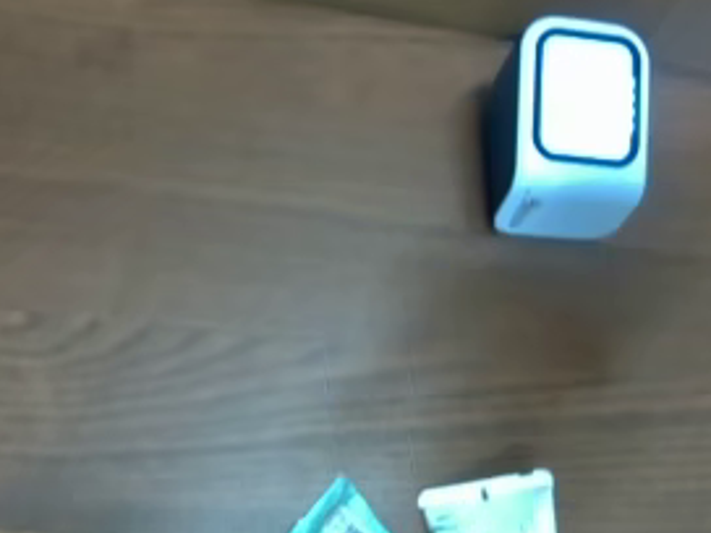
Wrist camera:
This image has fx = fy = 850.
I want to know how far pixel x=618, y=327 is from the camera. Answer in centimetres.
57.0 centimetres.
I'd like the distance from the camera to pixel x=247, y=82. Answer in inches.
22.8 inches.
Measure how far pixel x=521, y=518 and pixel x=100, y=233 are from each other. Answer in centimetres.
29.7 centimetres.
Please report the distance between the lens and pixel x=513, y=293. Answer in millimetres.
562 millimetres.
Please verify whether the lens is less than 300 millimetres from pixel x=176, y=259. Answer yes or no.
No.
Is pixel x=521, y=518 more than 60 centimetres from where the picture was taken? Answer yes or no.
No.
